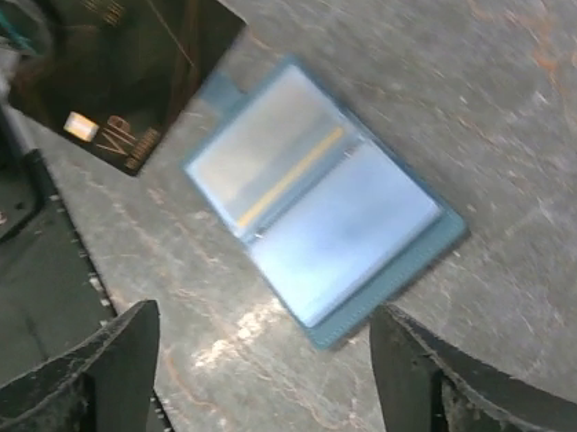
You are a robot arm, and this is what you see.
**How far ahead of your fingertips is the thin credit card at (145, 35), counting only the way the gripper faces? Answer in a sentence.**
The axial distance from the jaws to the thin credit card at (145, 35) is 7.2 cm.

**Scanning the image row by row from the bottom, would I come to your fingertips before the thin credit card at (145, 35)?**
Yes.

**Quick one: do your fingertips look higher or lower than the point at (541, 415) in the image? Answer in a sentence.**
In the image, the fingertips appear higher than the point at (541, 415).

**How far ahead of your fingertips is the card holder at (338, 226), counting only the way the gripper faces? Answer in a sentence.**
The axial distance from the jaws to the card holder at (338, 226) is 12.1 cm.

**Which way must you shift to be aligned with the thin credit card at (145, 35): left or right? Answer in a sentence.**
The side of the gripper that the thin credit card at (145, 35) is on is the left.

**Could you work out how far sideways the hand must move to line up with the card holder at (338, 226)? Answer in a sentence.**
The sideways correction needed to align the end effector with the card holder at (338, 226) is 4.2 cm right.

